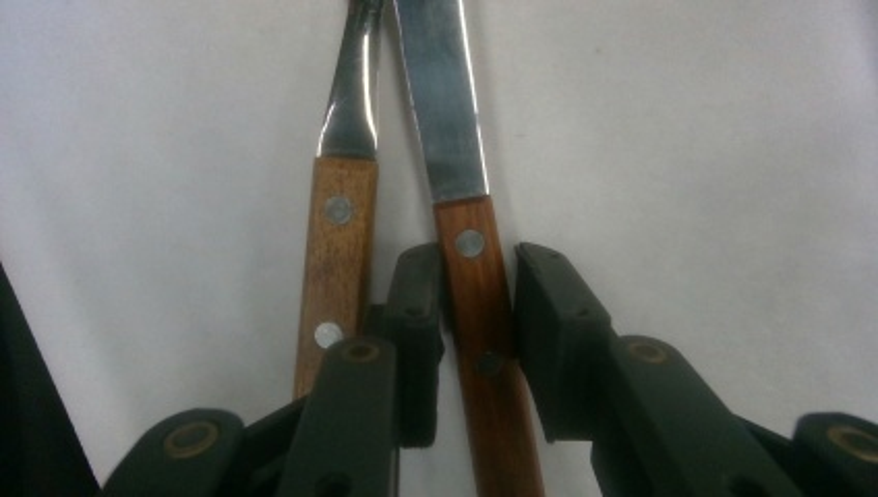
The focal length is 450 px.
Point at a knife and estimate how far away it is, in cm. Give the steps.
Location: (425, 32)
Edge pixels: (443, 252), (498, 243)
Span in the image = √((498 − 443)² + (252 − 243)²) = 56 px
Physical span ≈ 1.2 cm
Distance from the camera = focal length × physical span / span in the image = 450 × 1.2 / 56 = 9.6 cm
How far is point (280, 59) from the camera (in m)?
0.108
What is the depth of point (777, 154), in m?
0.111
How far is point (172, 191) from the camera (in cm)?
10.9
